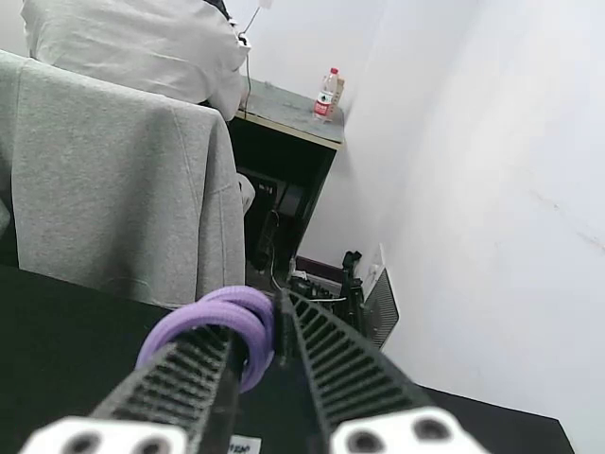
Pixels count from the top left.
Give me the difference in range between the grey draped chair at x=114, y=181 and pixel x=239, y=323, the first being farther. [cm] 50.3
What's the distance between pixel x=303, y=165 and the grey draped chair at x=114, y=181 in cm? 127.8
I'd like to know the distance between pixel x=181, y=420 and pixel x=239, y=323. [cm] 3.1
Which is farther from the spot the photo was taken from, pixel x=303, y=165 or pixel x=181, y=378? pixel x=303, y=165
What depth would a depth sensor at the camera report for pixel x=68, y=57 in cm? 73.0
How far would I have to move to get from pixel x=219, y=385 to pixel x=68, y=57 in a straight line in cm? 81.3
